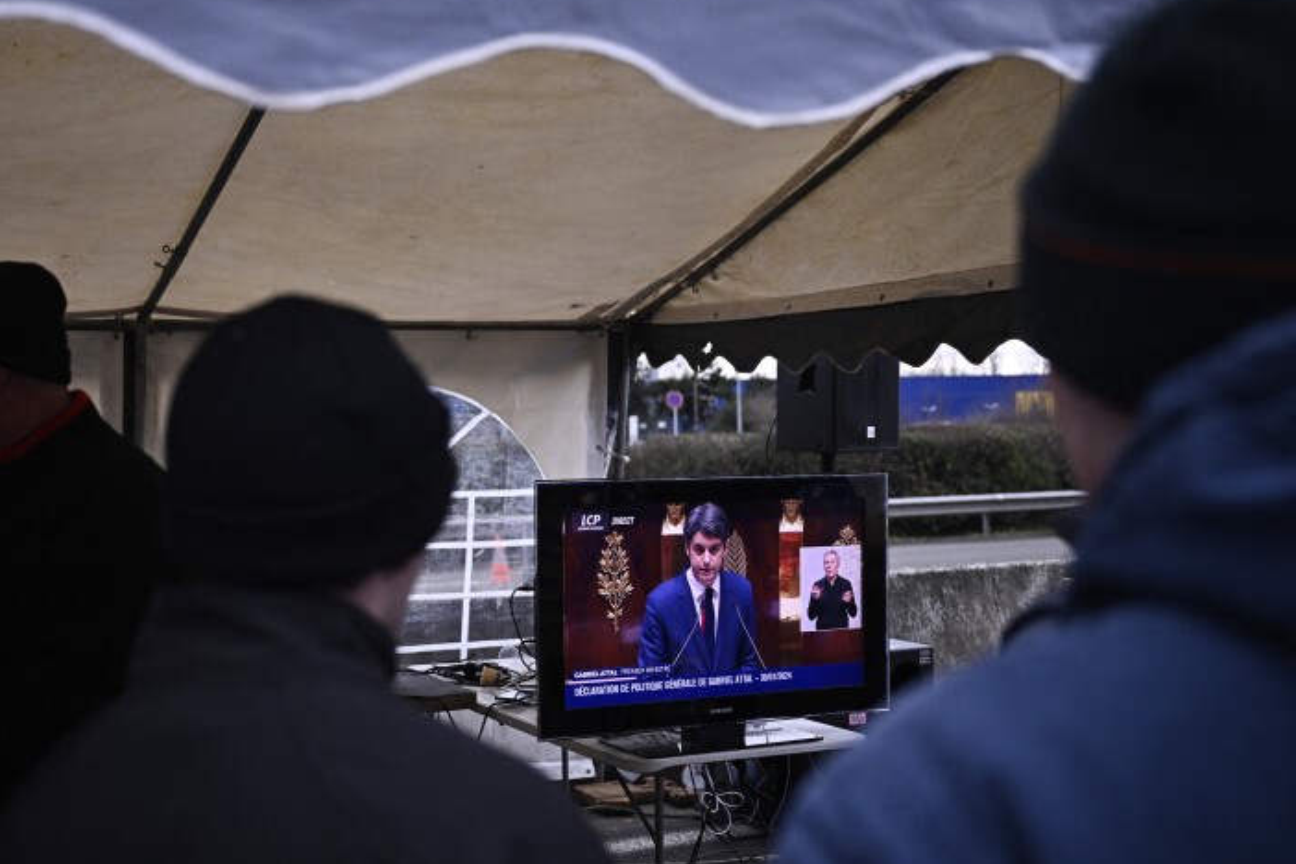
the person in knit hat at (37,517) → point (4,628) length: 0.21 meters.
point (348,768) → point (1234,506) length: 1.15 meters.
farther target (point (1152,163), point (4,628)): Point (4,628).
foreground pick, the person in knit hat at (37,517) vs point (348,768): Point (348,768).
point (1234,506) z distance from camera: 2.52 meters.
